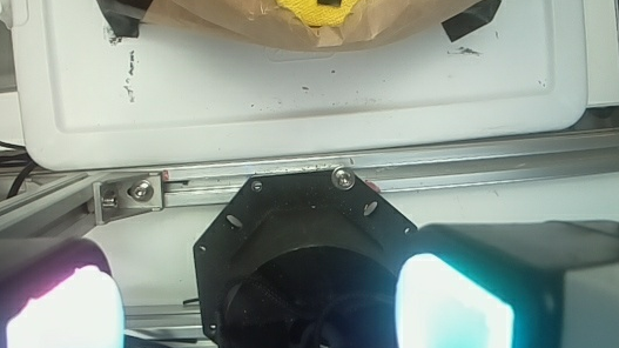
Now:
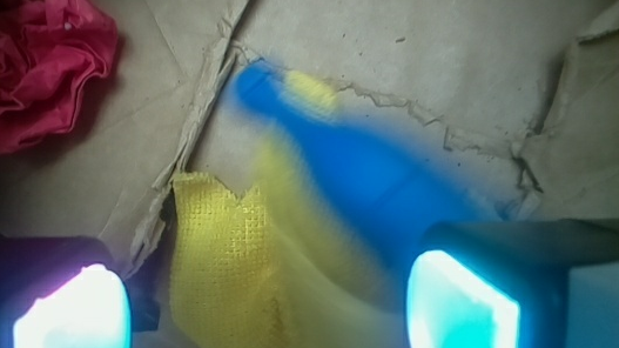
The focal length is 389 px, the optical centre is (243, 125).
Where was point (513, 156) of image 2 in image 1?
out of view
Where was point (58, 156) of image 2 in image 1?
out of view
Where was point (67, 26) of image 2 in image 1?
out of view
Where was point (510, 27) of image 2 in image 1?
out of view
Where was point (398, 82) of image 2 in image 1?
out of view
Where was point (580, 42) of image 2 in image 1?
out of view
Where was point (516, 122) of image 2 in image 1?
out of view
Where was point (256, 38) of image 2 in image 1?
out of view
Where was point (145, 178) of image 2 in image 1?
out of view
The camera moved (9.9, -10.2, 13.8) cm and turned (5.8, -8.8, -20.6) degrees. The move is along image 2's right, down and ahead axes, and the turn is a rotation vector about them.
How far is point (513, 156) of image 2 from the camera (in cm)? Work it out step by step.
In image 1: out of view, so can't triangulate
Depth ≈ 11.7 cm
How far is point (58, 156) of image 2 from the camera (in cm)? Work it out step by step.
In image 1: out of view, so can't triangulate
Depth ≈ 14.5 cm
